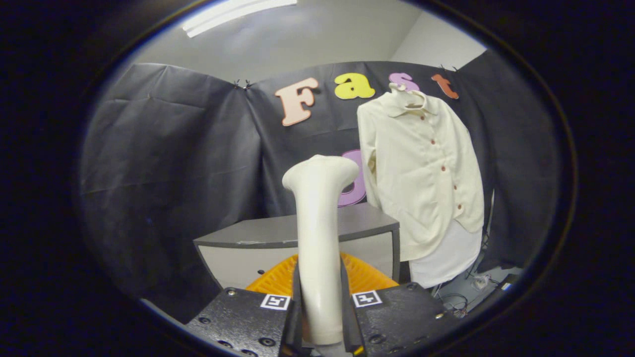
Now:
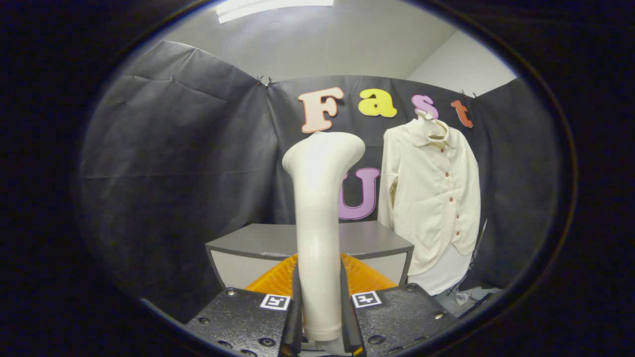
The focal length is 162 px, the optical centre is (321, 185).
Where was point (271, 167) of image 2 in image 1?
[257, 163]
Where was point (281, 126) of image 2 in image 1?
[263, 124]
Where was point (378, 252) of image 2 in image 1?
[355, 231]
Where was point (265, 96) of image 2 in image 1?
[244, 98]
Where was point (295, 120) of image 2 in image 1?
[275, 116]
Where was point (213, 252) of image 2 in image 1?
[201, 247]
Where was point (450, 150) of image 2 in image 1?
[432, 117]
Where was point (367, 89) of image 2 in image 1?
[342, 74]
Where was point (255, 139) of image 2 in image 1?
[238, 139]
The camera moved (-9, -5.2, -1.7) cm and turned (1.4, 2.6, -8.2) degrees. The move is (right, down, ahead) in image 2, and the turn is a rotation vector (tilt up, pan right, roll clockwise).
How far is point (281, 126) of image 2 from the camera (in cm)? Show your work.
Match in image 1: (263, 124)
Lens distortion: too large to triangulate
Depth by eye ~ 85.2 cm
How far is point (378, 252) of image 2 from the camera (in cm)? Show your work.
Match in image 1: (355, 231)
Lens distortion: too large to triangulate
Depth by eye ~ 31.2 cm
